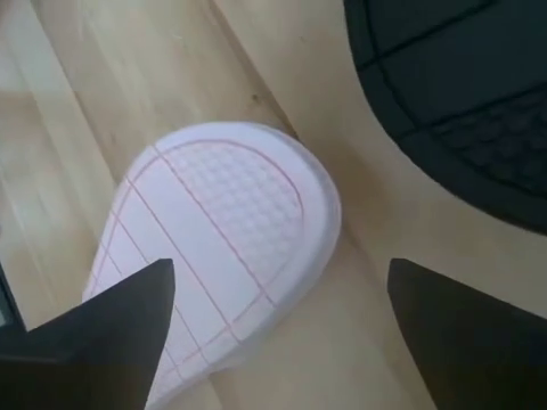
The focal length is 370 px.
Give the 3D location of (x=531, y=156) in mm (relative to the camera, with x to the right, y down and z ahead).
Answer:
(62, -12, 93)

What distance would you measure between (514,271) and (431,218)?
40 mm

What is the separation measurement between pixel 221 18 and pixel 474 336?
0.212 m

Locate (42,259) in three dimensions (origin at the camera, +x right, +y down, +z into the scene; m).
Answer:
(-0.210, 0.049, 0.324)

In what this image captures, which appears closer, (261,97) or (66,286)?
(261,97)

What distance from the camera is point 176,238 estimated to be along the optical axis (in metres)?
0.164

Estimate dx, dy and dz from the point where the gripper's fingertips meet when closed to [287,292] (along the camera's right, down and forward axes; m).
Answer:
(0.001, 0.012, 0.025)

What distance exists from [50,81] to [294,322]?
0.275 metres

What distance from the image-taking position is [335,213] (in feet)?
0.444

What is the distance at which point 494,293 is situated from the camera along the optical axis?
168mm

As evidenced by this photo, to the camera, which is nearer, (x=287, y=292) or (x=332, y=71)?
(x=287, y=292)

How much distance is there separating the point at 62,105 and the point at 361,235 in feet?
0.854

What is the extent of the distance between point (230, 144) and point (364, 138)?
0.075m

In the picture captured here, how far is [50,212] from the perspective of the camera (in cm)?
31.3

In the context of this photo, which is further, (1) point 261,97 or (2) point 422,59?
(1) point 261,97

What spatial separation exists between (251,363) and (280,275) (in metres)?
0.120

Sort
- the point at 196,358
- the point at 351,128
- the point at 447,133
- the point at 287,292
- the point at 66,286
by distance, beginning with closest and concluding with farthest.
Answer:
the point at 447,133, the point at 287,292, the point at 196,358, the point at 351,128, the point at 66,286

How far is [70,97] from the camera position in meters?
0.288

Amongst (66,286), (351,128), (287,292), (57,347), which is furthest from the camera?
(66,286)

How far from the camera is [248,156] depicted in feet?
0.474

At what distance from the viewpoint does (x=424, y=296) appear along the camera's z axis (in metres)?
0.091

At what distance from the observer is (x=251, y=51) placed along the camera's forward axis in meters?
0.213

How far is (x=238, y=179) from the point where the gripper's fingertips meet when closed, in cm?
5.0

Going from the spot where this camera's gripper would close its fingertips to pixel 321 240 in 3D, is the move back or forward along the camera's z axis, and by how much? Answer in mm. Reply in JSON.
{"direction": "forward", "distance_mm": 22}

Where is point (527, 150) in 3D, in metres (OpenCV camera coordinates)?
(0.061, -0.013, 0.093)

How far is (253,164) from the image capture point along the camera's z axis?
0.143 meters

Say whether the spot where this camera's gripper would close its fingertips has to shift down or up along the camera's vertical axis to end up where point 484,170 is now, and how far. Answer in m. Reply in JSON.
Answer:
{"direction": "up", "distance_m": 0.028}
